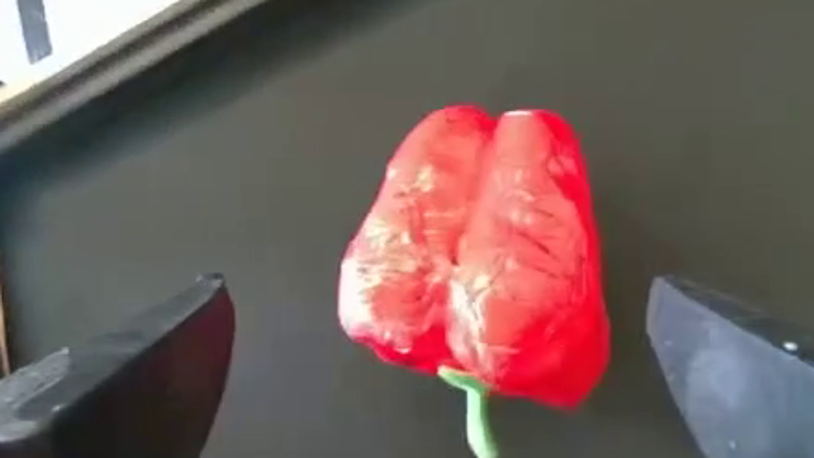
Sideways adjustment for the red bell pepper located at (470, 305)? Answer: Right by 6 millimetres
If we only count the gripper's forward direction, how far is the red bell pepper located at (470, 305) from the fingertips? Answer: Around 14 millimetres
